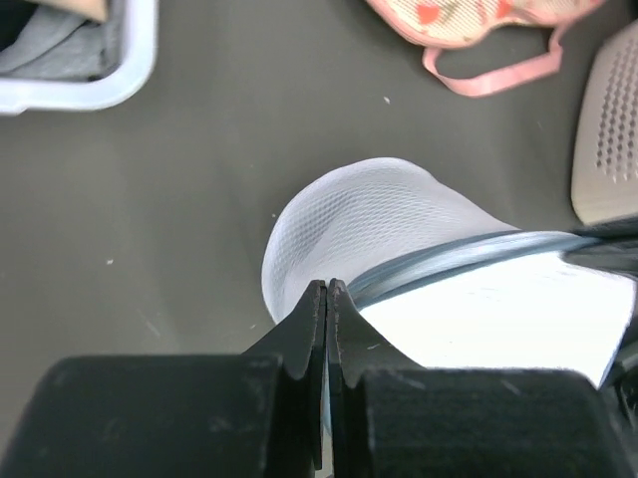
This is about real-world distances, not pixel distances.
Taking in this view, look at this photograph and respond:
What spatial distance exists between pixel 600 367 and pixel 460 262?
0.339ft

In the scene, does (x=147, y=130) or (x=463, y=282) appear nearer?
(x=463, y=282)

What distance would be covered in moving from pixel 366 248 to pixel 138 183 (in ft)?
0.671

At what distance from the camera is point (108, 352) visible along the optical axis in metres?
0.287

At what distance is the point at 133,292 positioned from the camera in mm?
295

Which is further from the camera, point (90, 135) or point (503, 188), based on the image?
point (503, 188)

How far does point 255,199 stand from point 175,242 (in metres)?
0.072

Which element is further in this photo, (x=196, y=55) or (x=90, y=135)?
(x=196, y=55)

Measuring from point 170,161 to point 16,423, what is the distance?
0.706 feet

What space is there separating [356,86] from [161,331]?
0.887ft

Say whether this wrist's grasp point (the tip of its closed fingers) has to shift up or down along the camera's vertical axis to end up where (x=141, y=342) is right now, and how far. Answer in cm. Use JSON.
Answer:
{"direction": "down", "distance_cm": 5.9}

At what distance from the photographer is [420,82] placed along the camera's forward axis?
14.96 inches

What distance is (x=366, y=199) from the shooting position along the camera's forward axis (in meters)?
0.219

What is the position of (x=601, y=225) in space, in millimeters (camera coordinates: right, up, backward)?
(121, 6, -167)

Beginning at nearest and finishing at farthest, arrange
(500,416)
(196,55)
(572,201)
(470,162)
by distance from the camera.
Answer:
(500,416) → (196,55) → (470,162) → (572,201)

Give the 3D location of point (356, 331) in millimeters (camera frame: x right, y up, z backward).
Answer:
(8, -22, -94)

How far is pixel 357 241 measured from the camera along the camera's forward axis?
0.197 meters

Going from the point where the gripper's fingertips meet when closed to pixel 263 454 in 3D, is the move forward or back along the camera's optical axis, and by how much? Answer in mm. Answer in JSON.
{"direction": "back", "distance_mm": 117}

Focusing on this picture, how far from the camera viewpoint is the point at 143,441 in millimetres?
30

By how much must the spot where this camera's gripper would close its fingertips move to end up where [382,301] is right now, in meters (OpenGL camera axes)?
(0.023, -0.006, -0.010)

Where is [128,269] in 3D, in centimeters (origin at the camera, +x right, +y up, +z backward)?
(-14.9, -2.3, -29.5)

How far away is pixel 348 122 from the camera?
13.98 inches

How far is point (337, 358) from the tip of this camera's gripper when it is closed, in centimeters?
7.2

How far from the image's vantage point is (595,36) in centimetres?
45.1

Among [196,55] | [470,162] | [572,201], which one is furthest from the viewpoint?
[572,201]

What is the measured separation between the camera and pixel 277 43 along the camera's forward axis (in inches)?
13.40
